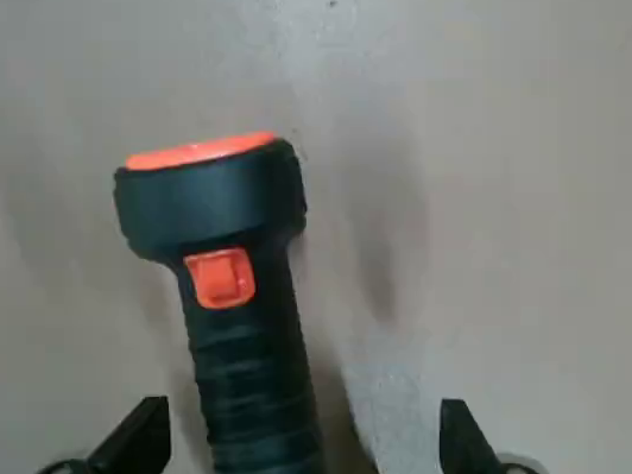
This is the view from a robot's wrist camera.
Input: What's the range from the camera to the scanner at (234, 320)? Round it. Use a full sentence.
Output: The scanner at (234, 320) lies at roughly 12 centimeters from the camera.
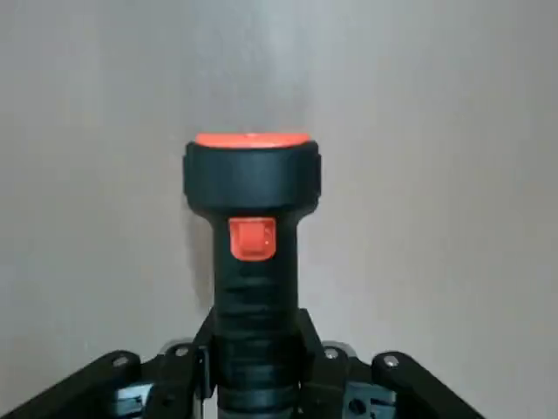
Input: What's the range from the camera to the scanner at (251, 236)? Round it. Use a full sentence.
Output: The scanner at (251, 236) lies at roughly 11 centimeters from the camera.
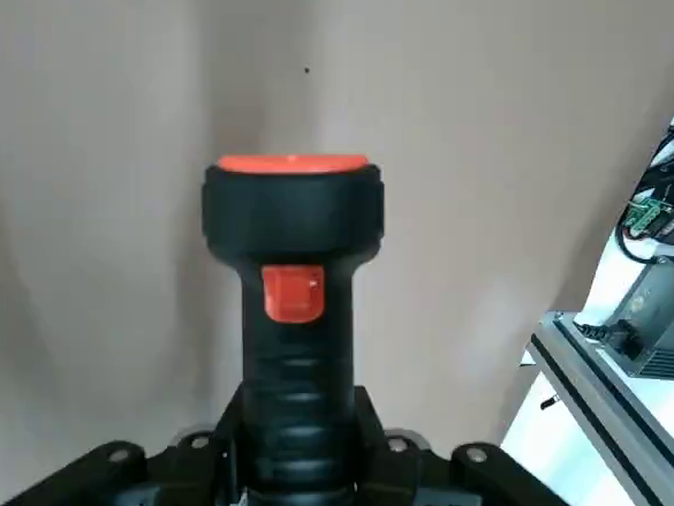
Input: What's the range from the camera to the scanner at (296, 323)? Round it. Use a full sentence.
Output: The scanner at (296, 323) lies at roughly 11 centimeters from the camera.
